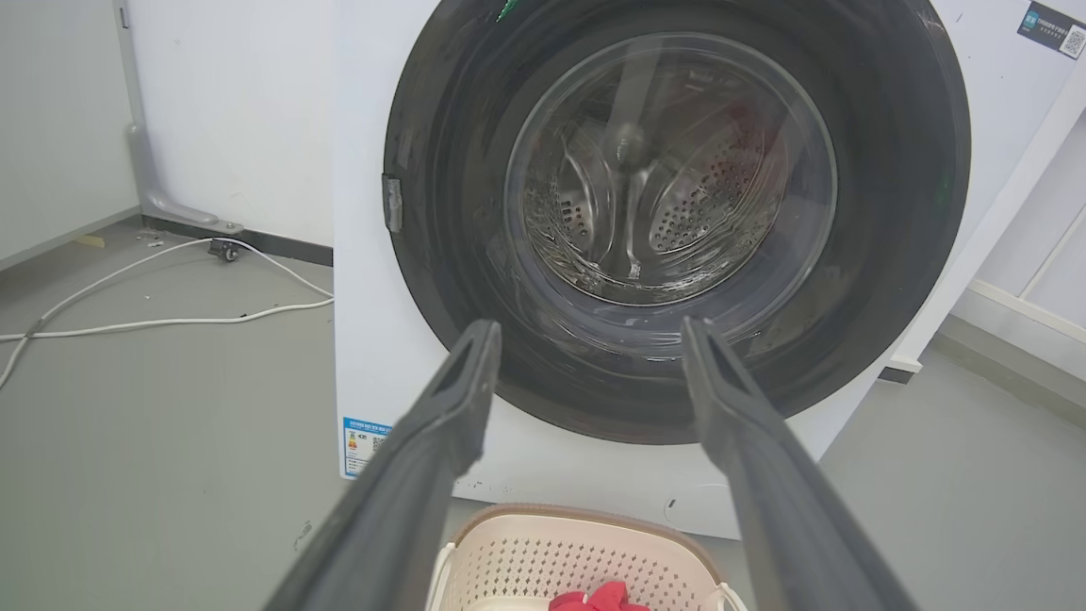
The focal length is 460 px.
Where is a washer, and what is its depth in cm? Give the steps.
Location: (651, 150)
Opposite edges: (336, 257), (947, 257)
Size in pixels = 947 - 336 = 611 px
Actual size ~ 57.6 cm
Depth = focal length * actual size / size in pixels = 460 * 57.6 / 611 = 43.4 cm
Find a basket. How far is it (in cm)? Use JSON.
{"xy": [530, 553], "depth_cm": 54.3}
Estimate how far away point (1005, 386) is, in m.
1.48
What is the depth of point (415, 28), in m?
0.36
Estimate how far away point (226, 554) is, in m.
0.53
